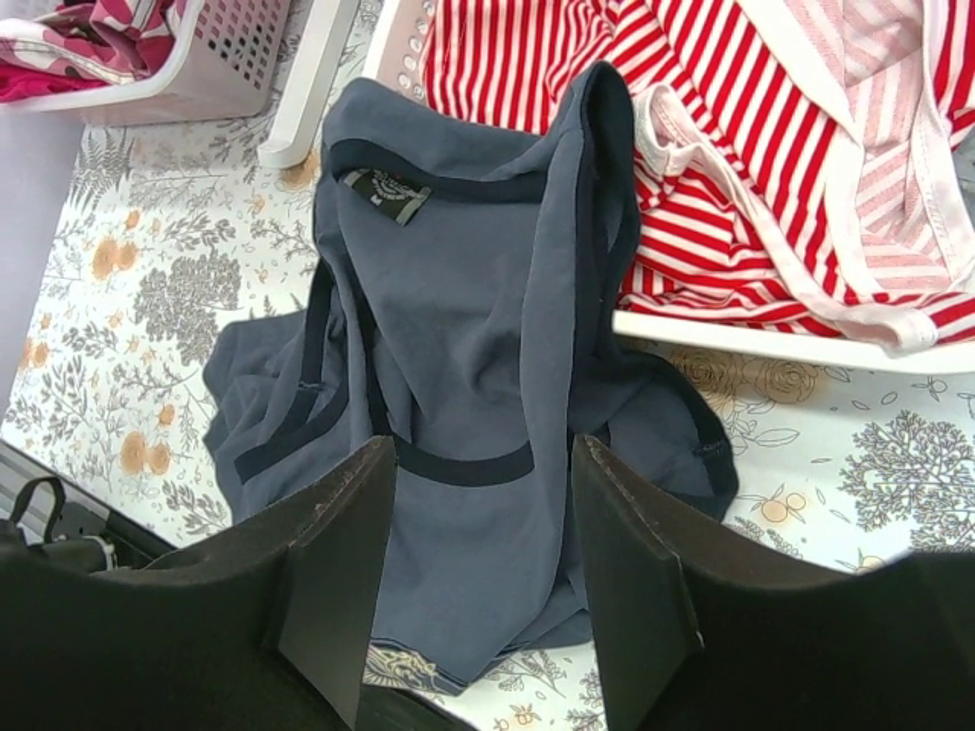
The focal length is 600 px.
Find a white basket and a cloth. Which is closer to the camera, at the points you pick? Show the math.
White basket: pixel (218, 69), depth ≈ 46.2 cm
Cloth: pixel (454, 335), depth ≈ 31.9 cm
Depths: 31.9 < 46.2
Closer: cloth
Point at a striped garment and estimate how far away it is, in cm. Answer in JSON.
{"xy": [800, 122], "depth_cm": 25.2}
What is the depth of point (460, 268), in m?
0.302
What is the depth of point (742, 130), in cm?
25.8
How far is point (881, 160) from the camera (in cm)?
24.4
